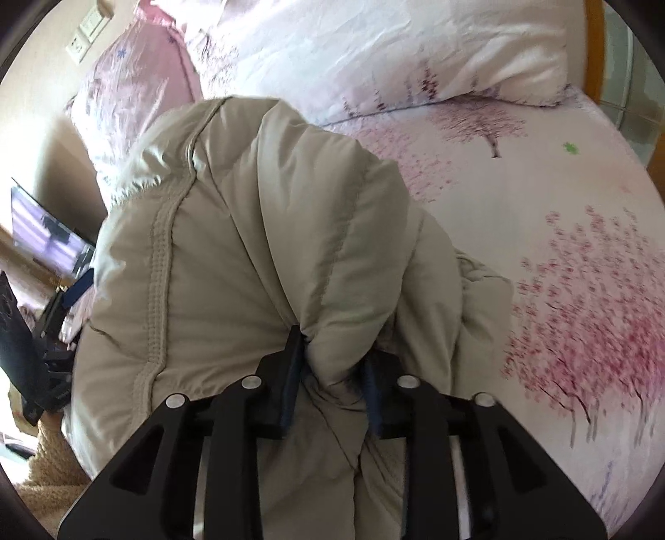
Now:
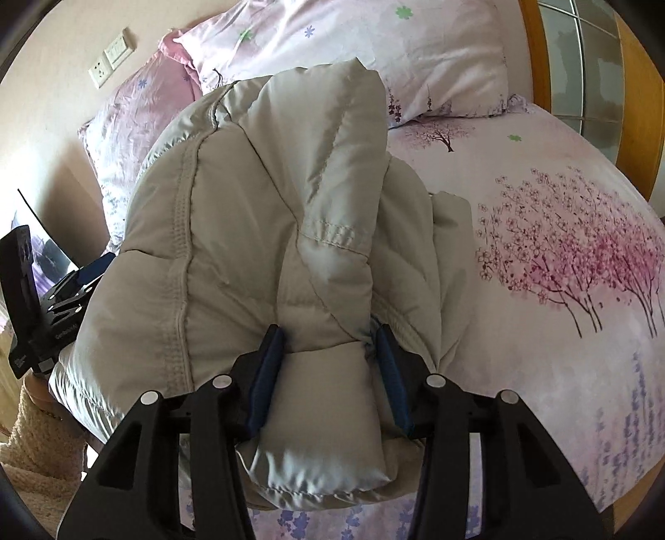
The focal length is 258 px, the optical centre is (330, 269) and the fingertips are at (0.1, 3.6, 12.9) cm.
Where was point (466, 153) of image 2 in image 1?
[513, 163]
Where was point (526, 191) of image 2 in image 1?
[578, 243]
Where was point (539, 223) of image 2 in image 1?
[582, 299]
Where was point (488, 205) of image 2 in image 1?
[532, 260]
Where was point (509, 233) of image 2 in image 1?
[547, 308]
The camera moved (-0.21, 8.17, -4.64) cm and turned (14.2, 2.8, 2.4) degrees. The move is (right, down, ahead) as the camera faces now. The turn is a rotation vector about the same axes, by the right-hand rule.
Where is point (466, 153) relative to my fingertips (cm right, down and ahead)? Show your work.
In image 1: (513, 163)
Lens distortion: large, but it mostly cancels out here
Without the rotation = (513, 163) rotated by (-14.2, -2.8, -2.4) degrees = (480, 228)
Disparity in y = 228 - 153 = 75 px
Pixels from centre = 228 - 269 = -41 px
Depth = (focal length * move down - pixels from centre * move ahead) / disparity = (258 * 8.17 - (-41) * (-4.64)) / 75 = (2107.86 - 190.24) / 75 = 1917.62 / 75 = 25.6 cm
Right of the camera ~ 16.4 cm
Down from the camera ~ -14.0 cm
Offset = (right, down, depth) - fingertips = (16.4, -14.0, 25.6) - (0.1, 3.6, 12.9) = (16.3, -17.6, 12.7) cm
Would the fingertips close on that exact spot? no
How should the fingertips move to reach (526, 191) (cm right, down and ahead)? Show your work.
In image 1: (578, 243)
Lens distortion: too large to triangulate
Depth ~ 19.0 cm
Right of the camera ~ 19.4 cm
Down from the camera ~ -7.7 cm
Offset = (right, down, depth) - fingertips = (19.4, -7.7, 19.0) - (0.1, 3.6, 12.9) = (19.3, -11.3, 6.1) cm
Would the fingertips close on that exact spot? no
